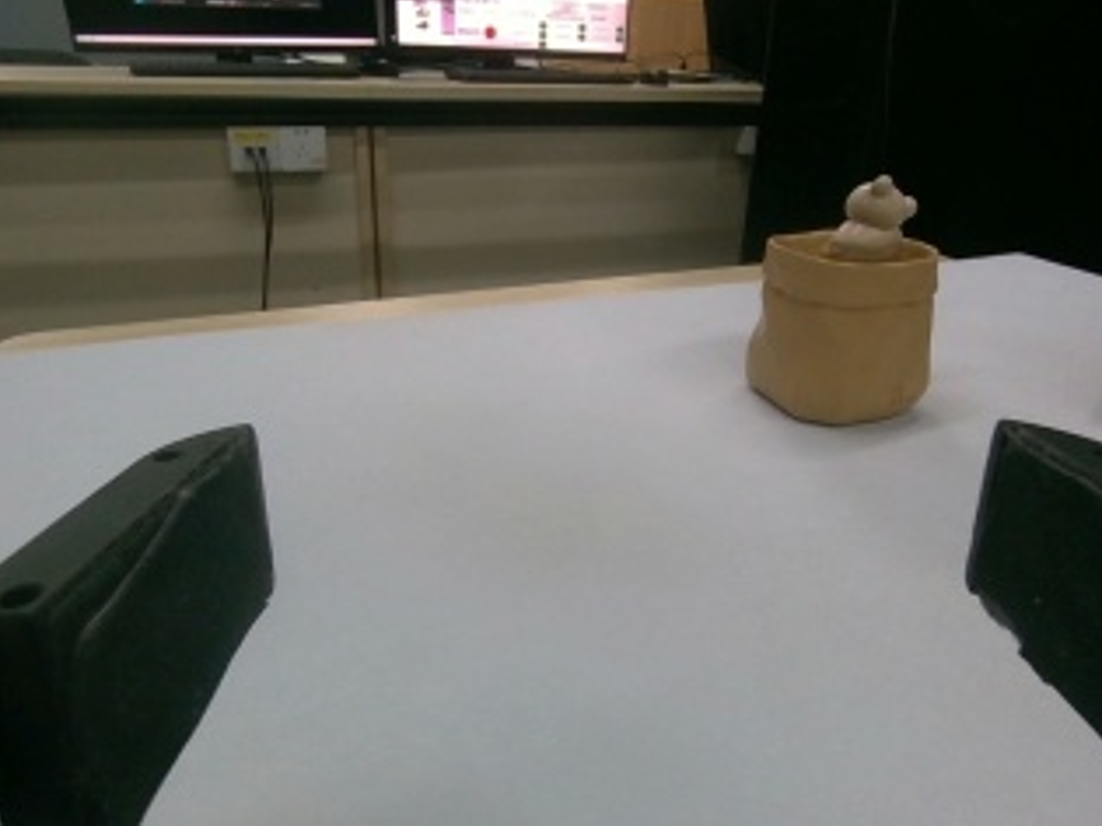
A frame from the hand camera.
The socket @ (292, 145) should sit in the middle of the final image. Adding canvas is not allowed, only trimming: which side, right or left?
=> right
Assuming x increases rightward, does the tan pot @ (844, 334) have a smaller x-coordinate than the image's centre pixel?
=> no
